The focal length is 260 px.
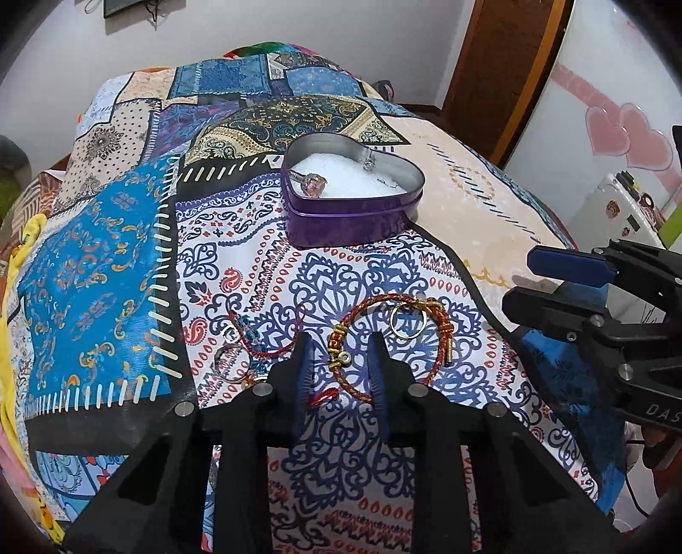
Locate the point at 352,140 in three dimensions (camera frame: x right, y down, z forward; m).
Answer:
(0.009, -0.106, 0.188)

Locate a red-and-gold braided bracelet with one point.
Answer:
(362, 315)

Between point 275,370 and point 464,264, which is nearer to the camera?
point 275,370

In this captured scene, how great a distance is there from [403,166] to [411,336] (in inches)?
4.89

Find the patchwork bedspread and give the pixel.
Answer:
(105, 255)

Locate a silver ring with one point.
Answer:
(229, 362)

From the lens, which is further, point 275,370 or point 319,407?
point 319,407

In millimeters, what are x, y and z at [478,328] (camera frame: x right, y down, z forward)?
(75, 30, 128)

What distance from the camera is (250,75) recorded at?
1.670ft

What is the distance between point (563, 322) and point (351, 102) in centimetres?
33.8

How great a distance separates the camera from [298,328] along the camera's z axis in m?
0.132

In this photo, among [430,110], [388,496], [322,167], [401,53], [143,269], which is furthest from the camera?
[430,110]

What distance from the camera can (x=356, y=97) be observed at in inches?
12.62

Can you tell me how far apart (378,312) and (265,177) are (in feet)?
0.450

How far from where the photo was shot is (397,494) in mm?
80

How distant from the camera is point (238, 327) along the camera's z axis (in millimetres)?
137

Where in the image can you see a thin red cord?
(259, 352)

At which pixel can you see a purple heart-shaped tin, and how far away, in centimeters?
[354,221], 14.7 centimeters

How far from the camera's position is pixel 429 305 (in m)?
0.136

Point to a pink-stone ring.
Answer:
(313,185)

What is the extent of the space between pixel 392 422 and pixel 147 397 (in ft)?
0.400

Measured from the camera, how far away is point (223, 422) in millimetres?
61

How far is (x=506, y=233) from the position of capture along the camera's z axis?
0.600ft
